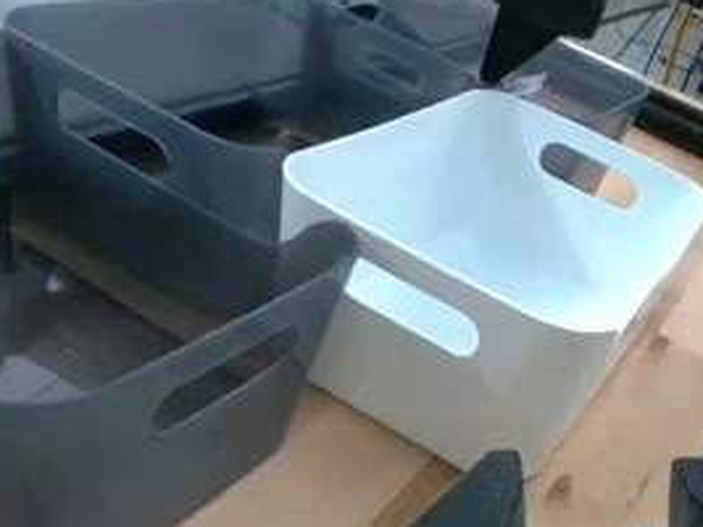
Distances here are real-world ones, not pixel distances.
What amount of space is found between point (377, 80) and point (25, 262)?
0.242m

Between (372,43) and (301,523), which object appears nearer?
(301,523)

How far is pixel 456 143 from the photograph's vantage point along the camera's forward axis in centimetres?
44.6

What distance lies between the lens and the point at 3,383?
352 millimetres

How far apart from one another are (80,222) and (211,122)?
148mm

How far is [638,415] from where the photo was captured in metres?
0.392

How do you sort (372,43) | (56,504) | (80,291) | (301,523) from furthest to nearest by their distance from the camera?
1. (372,43)
2. (80,291)
3. (301,523)
4. (56,504)

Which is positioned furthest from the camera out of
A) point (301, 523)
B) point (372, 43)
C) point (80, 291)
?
point (372, 43)

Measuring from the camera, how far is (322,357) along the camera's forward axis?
0.348 meters

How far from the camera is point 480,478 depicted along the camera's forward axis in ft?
0.313

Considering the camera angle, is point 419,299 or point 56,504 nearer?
point 56,504

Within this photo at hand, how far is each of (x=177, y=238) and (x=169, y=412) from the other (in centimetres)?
10.5

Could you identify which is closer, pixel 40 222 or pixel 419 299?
pixel 419 299

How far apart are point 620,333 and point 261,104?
34.1 cm

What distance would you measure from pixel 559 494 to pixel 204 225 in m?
0.180

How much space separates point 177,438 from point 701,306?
356 millimetres

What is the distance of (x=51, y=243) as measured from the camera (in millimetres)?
424

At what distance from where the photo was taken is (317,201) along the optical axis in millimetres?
314

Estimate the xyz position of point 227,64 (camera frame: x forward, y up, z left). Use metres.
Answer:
(0.528, 0.114, 0.067)

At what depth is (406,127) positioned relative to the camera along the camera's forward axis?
39.3 cm

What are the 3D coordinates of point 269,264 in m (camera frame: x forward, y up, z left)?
(0.339, -0.001, 0.029)

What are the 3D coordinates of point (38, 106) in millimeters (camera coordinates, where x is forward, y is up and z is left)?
(405, 66, 130)

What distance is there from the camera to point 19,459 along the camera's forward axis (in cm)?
23.0
